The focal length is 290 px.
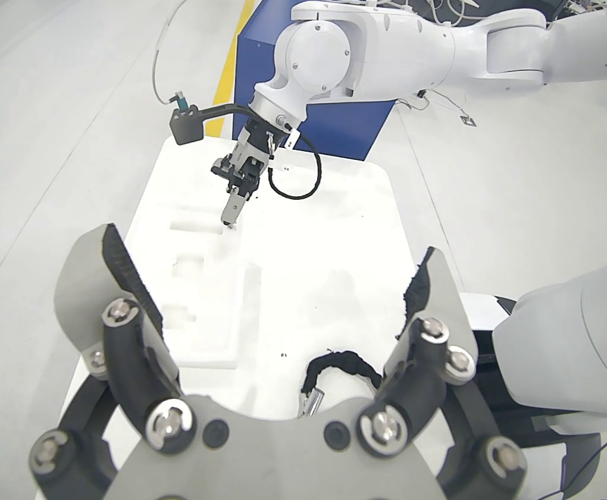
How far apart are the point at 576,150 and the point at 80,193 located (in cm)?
393.9

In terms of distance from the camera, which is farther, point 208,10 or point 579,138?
point 579,138

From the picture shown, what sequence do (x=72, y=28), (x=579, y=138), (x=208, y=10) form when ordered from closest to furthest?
(x=72, y=28) → (x=208, y=10) → (x=579, y=138)

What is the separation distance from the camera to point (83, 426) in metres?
0.07

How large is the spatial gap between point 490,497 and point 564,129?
4010 mm

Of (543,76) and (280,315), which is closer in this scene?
(543,76)

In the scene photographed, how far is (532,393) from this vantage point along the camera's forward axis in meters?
0.48

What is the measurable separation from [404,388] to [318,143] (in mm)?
807

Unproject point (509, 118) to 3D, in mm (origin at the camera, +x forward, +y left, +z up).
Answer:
(2673, -1935, 1238)

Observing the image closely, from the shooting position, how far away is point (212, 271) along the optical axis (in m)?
0.48

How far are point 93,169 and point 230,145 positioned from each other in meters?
1.01

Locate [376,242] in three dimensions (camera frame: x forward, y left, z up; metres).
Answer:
(0.662, -0.166, 0.017)

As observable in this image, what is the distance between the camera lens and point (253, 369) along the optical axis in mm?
449

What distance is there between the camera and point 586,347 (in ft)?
1.32

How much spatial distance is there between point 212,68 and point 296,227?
198.8 centimetres

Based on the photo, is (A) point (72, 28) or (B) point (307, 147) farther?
(A) point (72, 28)

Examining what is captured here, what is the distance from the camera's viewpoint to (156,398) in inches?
2.68

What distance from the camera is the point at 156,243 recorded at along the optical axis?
487 millimetres

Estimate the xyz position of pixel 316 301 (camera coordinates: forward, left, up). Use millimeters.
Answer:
(544, -23, -95)

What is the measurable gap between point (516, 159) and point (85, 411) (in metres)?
2.92

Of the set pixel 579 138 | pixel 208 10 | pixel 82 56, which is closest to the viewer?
pixel 82 56

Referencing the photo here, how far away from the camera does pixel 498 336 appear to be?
56.1 cm

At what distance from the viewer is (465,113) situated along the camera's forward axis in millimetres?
2509
